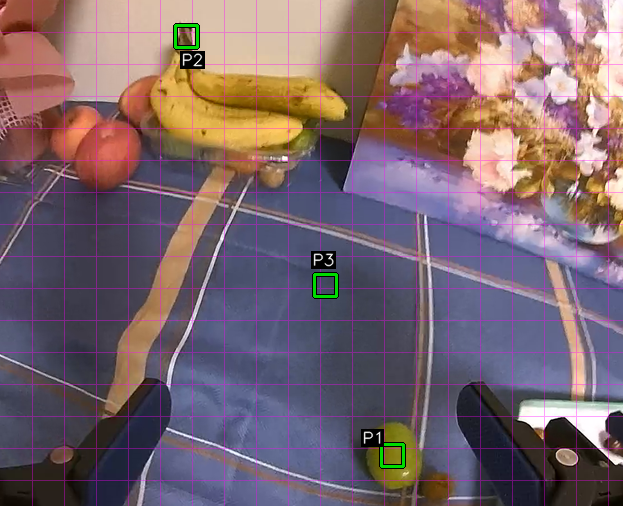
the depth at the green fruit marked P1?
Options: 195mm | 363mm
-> 195mm
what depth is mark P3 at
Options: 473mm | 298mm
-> 298mm
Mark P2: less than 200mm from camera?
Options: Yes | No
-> No
